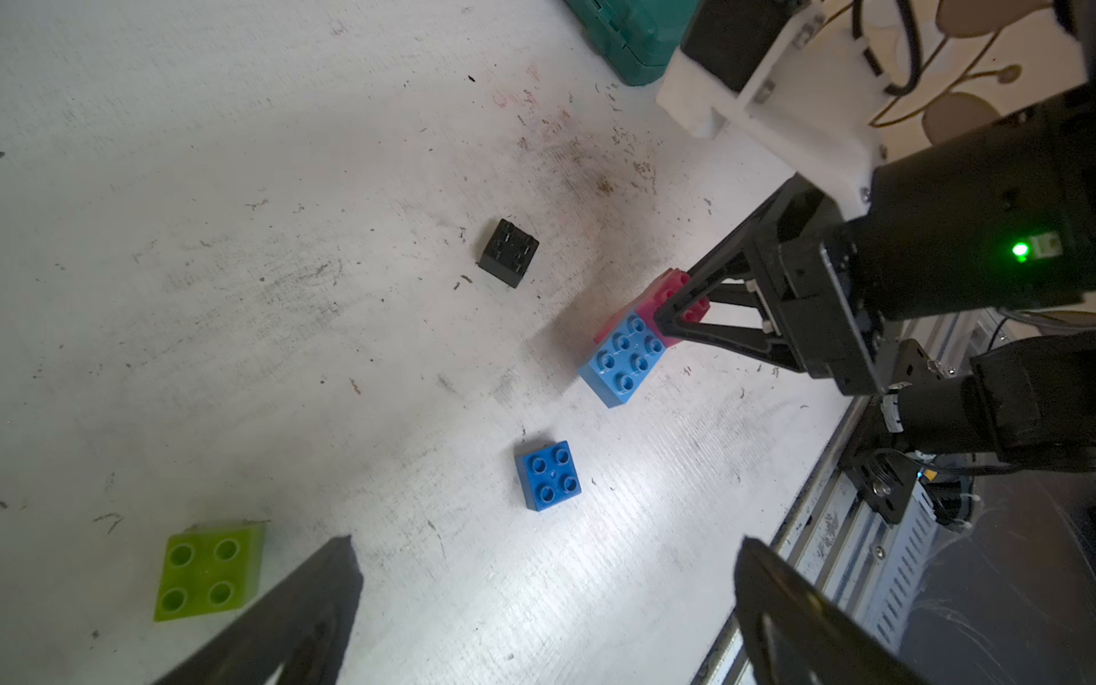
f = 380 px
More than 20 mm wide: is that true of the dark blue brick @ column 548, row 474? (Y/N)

Y.

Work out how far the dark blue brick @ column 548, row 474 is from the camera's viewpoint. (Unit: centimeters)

Approximately 23.4 cm.

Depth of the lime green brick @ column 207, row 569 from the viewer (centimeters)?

Approximately 16.7 cm.

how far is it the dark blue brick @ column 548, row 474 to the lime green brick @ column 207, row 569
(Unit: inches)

Approximately 6.5 in.

